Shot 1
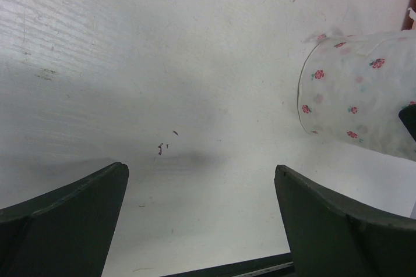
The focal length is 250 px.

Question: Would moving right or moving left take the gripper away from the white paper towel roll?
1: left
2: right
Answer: 1

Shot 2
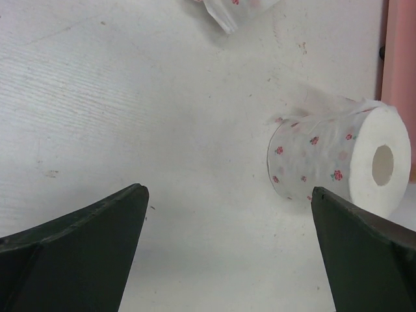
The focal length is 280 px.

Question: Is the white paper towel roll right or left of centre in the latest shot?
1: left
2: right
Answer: 2

